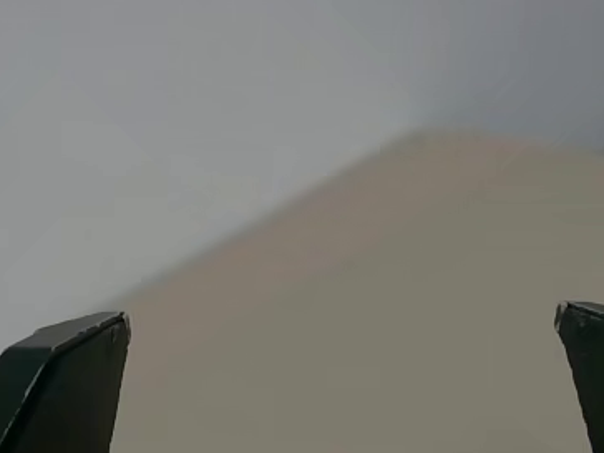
Give me the range from the camera to point (287, 73). Report lengths in cm. Answer: 65.2 cm.
Which object, point (264, 103) or point (22, 423), has more distance to the camera? Answer: Point (264, 103).
30 cm — is point (181, 231) closer than that to the camera? Return a boolean. Answer: False
Distance of point (138, 253) from the lens in cm? Answer: 61.3 cm.
Please report the distance between the lens and point (218, 143). Report lengths in cm. Answer: 63.0 cm.
Is point (25, 448) less than 4 cm from the camera? Return a boolean. Answer: False
Q: distance between point (25, 448) and point (181, 231) in cm? Answer: 57.5 cm.
